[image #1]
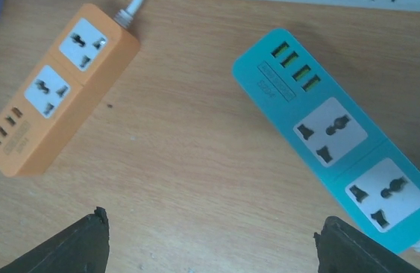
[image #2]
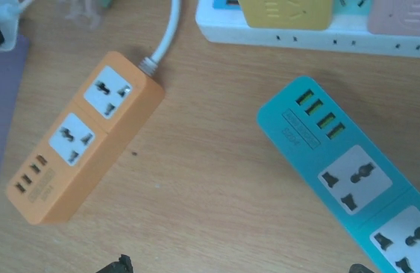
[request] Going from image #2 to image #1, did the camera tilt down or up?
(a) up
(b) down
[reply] b
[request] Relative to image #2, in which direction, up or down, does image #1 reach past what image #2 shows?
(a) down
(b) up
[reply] a
